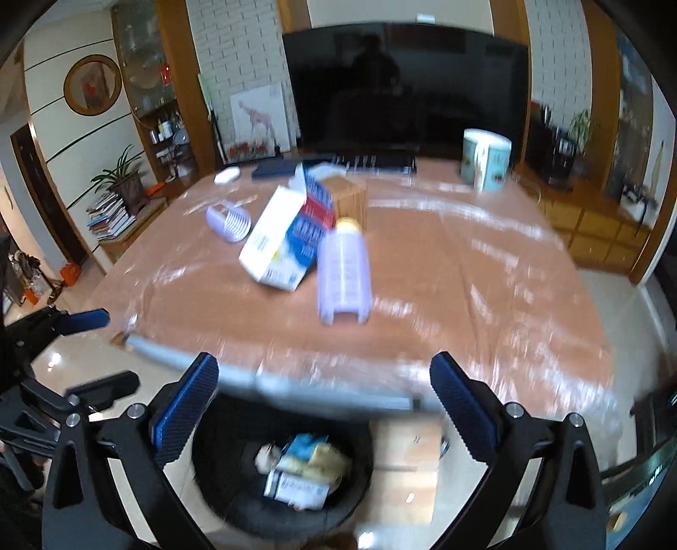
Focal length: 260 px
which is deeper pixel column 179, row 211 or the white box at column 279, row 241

pixel column 179, row 211

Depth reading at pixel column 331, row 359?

7.6in

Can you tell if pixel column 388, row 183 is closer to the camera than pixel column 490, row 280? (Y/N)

N

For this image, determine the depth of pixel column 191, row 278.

11.2in

